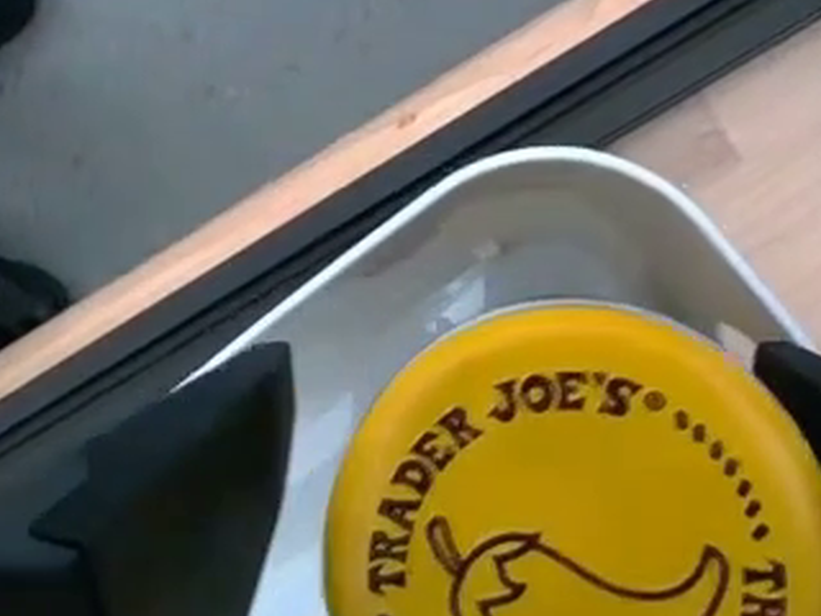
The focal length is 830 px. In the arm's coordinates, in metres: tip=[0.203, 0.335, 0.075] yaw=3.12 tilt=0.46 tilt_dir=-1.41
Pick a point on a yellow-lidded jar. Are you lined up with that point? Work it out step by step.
Yellow-lidded jar: pixel (581, 504)
Where the gripper would land: (519, 391)
Error right in the image ≈ 0.006 m
Error up in the image ≈ -0.008 m
Image right, in the arm's axes = (cos(yaw), sin(yaw)) = (cos(3.12), sin(3.12)) = (-1.000, 0.022)
Image up, in the arm's axes = (-sin(yaw), cos(yaw)) = (-0.022, -1.000)
Move = error right · image right + error up · image up = 0.006 · (-1.000, 0.022) + (-0.008) · (-0.022, -1.000) = (-0.006, 0.008) m
Goal = tip + move = (0.203, 0.335) + (-0.006, 0.008) = (0.197, 0.343) m
Distance to move = √((-0.006)² + 0.008²) = 0.010 m
Lined up (within 0.02 m)? 0.010 < 0.02, so yes
